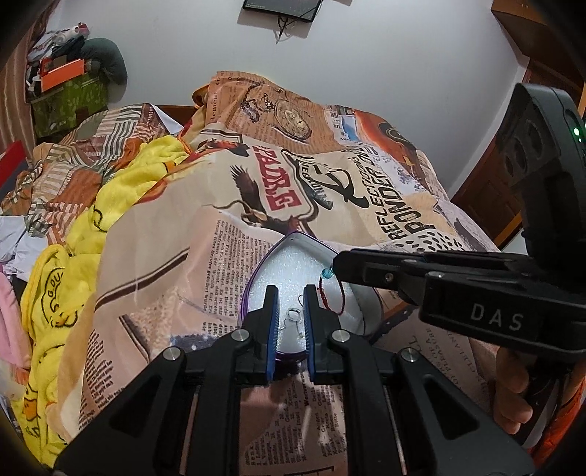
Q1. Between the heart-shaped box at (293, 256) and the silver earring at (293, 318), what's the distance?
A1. 5.4 centimetres

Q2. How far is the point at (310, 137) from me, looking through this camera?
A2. 56.2 centimetres

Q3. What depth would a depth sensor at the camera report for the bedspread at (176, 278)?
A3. 15.1 centimetres

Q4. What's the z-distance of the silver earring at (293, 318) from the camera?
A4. 14.0 centimetres

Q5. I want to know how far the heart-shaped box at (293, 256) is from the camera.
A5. 18.0 centimetres

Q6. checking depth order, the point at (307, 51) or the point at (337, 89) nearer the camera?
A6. the point at (307, 51)

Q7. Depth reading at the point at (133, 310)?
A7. 14.5 centimetres

